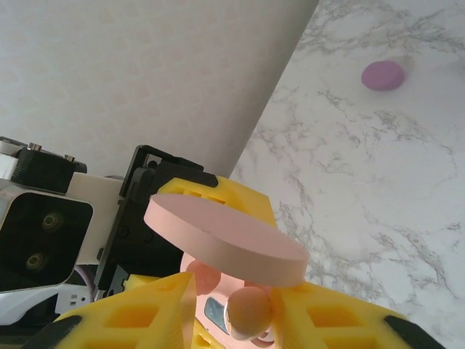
- How far should the hand move laterally to line up with the peach earbud at (248, 308)?
- 0.4 cm to the right
- How far should the hand move laterally to line up with the purple disc?
- 22.3 cm to the right
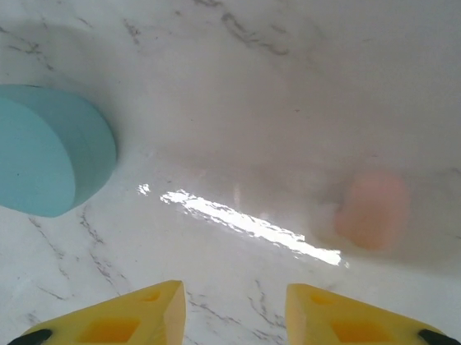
- How far should the hand move laterally to line up with the teal case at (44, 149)?
- 5.5 cm to the left
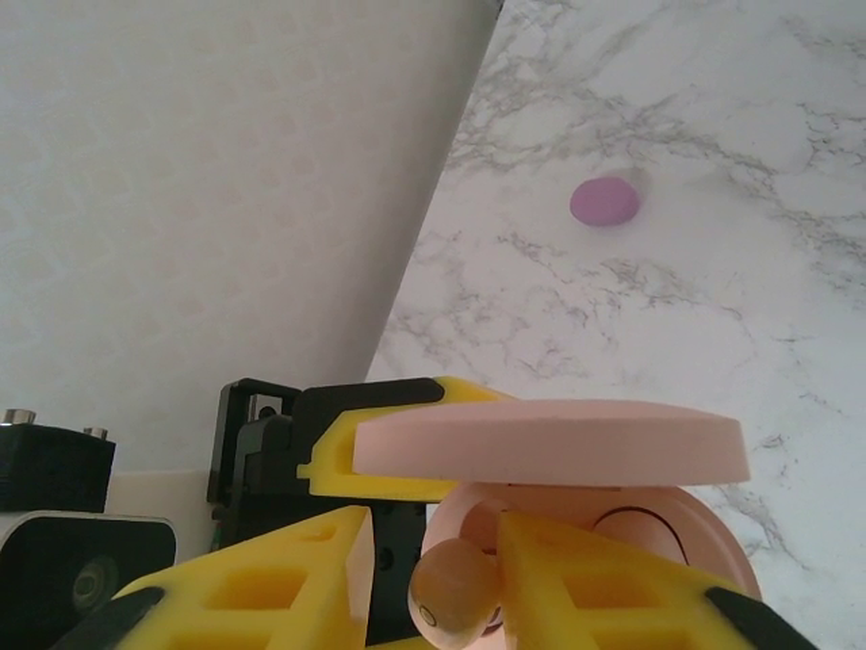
- How far should the hand move laterally to line up with the earbud at (455, 578)?
- 0.3 cm to the right
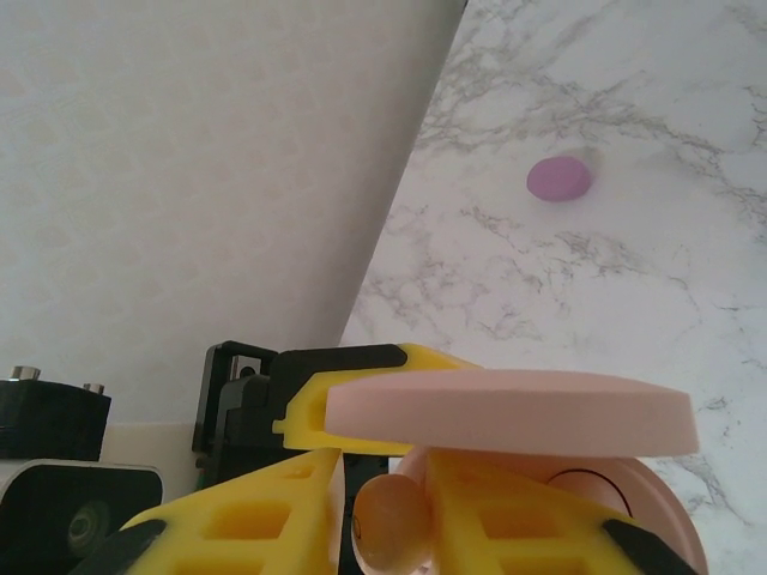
- How far should the hand move laterally to line up with the purple disc?
- 16.7 cm to the right
